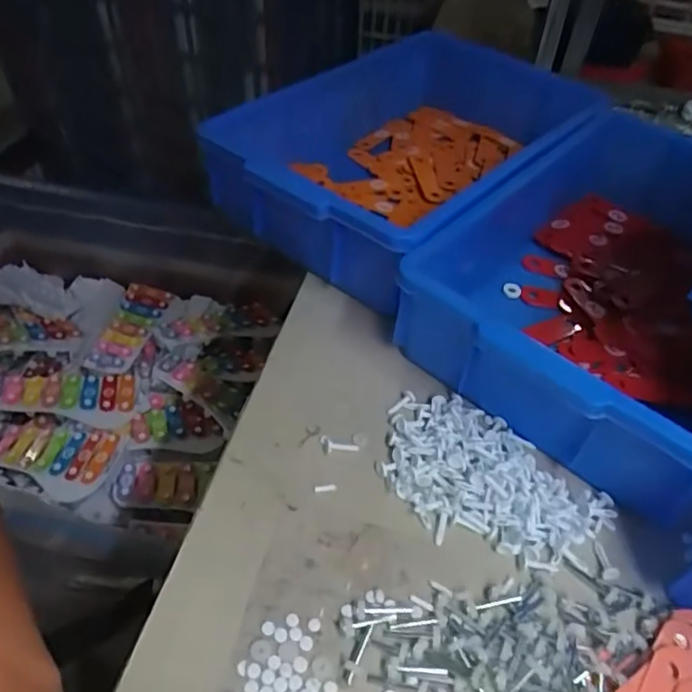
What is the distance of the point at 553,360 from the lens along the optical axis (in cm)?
35.9

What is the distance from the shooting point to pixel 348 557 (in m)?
0.359

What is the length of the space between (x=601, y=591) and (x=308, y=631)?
7.11 inches

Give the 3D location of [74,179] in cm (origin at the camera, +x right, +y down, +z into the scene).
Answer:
(-55.5, -34.1, 118.2)

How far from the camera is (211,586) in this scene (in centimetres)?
33.7

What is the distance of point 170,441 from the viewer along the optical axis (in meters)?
0.902

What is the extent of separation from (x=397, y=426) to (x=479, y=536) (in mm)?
95

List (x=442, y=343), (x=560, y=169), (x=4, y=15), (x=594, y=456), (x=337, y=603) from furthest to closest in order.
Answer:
(x=4, y=15)
(x=560, y=169)
(x=442, y=343)
(x=594, y=456)
(x=337, y=603)

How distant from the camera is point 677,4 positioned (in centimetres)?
102.2

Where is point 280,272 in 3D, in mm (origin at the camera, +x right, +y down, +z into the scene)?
(-117, -130, 1025)

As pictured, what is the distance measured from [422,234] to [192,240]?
75.6cm

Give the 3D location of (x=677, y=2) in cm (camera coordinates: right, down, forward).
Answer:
(59.0, -61.1, 102.7)

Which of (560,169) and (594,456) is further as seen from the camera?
(560,169)

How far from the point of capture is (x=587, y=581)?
35.9 cm

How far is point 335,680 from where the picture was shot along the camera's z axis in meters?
0.312

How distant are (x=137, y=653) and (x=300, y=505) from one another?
12.4 cm

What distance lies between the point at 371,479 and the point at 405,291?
132mm

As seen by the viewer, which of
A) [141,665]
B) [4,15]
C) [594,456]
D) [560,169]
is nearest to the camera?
[141,665]

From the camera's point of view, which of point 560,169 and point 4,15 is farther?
point 4,15

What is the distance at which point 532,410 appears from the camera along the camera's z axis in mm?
393

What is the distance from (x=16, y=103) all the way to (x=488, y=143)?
94.8cm

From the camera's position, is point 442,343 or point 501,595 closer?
point 501,595

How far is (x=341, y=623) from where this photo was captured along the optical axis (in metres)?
0.332
